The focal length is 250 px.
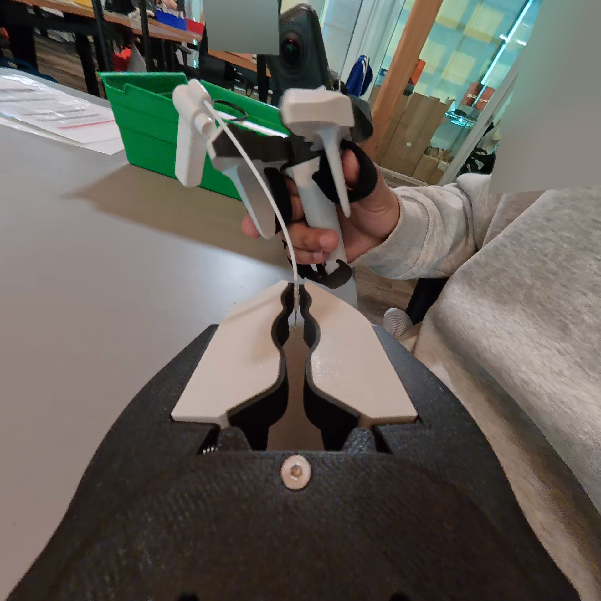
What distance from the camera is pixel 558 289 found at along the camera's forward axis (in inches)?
6.88

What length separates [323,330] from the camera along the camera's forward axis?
0.302ft

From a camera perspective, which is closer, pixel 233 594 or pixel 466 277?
pixel 233 594

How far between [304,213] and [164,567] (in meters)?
0.209

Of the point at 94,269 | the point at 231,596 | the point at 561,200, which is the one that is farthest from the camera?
the point at 94,269

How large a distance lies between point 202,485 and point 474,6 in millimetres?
6689

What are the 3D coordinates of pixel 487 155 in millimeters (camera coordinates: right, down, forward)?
(2881, -2234, 3890)

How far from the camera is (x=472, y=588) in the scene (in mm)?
37

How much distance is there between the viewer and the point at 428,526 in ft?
0.141

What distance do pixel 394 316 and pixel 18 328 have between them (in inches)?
15.67

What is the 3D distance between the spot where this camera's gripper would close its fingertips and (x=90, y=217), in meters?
0.274

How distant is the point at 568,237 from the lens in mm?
176

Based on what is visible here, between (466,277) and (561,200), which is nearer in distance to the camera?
(561,200)

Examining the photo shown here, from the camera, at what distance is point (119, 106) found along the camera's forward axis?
1.061 feet

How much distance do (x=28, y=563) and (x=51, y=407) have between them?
2.80 inches

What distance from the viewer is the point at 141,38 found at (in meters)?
2.478

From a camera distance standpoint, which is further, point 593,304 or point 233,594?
point 593,304

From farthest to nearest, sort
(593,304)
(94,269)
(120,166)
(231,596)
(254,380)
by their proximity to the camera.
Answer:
(120,166), (94,269), (593,304), (254,380), (231,596)

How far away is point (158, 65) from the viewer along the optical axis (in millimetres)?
3221

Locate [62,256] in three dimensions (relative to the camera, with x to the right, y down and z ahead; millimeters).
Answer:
(-215, -39, 227)

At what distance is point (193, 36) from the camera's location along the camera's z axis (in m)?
2.926

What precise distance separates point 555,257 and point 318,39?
233mm

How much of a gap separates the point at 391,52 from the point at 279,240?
6.015m

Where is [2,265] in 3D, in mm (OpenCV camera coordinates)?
(-243, -28, 205)

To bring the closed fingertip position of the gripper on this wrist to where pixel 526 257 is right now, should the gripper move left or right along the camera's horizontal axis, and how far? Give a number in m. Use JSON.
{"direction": "right", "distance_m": 0.178}

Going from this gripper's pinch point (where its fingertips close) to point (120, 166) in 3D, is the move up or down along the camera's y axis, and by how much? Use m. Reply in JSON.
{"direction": "up", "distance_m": 0.186}

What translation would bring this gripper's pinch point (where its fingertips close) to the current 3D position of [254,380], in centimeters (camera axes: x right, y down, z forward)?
(-1.2, 3.3, -7.1)
